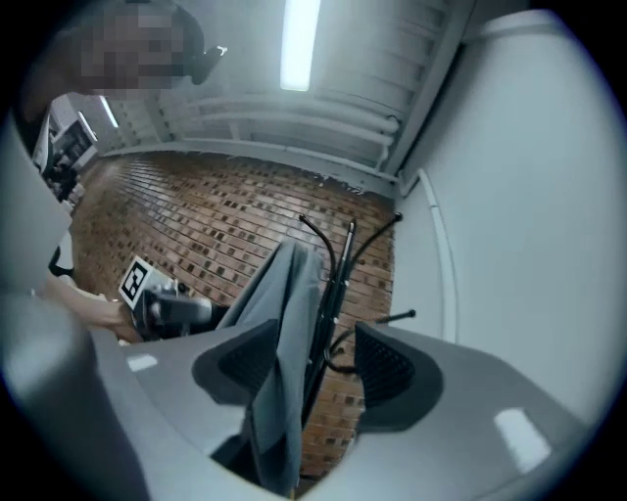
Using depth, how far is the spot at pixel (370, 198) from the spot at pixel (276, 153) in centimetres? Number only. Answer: 89.9
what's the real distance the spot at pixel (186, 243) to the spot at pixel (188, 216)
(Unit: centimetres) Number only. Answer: 22.4
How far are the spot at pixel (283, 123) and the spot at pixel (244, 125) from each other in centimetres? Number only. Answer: 44.8
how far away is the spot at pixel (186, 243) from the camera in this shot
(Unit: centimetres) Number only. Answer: 74.4
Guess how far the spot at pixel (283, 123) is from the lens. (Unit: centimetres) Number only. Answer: 124.3
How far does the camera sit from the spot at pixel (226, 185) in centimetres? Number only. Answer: 99.4
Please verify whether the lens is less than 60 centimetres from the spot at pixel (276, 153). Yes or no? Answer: no
